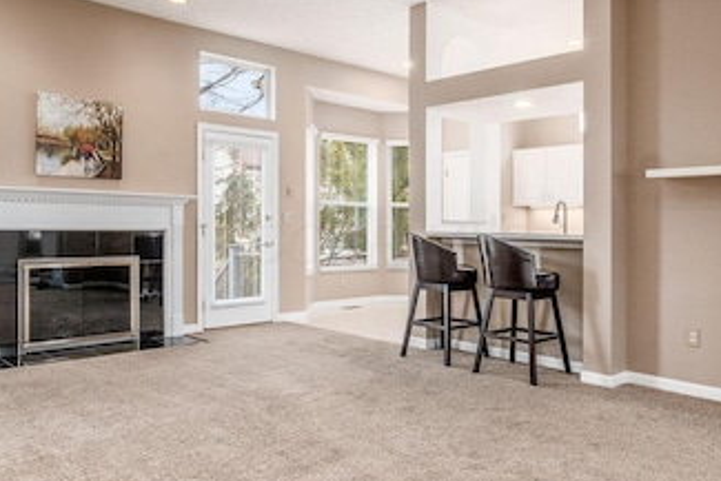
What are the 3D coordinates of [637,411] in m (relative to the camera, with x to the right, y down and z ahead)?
(1.64, 1.00, 3.66)

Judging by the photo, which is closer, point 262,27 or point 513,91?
point 513,91

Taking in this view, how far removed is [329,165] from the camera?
8.60 metres

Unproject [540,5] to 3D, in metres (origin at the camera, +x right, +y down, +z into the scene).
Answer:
(1.60, -2.08, 5.56)

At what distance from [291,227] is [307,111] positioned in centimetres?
137

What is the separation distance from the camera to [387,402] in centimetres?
385

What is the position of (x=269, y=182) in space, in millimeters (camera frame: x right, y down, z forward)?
(-993, -641, 7086)

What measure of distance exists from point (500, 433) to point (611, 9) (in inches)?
115

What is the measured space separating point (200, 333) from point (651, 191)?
14.3 feet

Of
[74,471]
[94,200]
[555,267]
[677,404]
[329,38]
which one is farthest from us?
[329,38]

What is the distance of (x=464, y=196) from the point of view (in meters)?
7.93

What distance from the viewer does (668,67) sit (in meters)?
4.14

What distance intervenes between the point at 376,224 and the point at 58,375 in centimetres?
515

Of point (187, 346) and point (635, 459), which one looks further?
point (187, 346)

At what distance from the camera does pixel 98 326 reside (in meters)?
5.62

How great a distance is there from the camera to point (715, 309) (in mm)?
3923

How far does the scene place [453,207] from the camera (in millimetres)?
8150

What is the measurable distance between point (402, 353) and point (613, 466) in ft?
8.25

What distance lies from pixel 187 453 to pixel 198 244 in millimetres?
3716

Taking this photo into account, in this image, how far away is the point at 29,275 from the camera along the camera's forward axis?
5.29m

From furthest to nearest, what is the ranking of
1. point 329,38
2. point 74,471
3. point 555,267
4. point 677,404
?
point 329,38, point 555,267, point 677,404, point 74,471

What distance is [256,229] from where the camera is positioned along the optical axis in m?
7.03

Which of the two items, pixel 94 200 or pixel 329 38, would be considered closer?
pixel 94 200
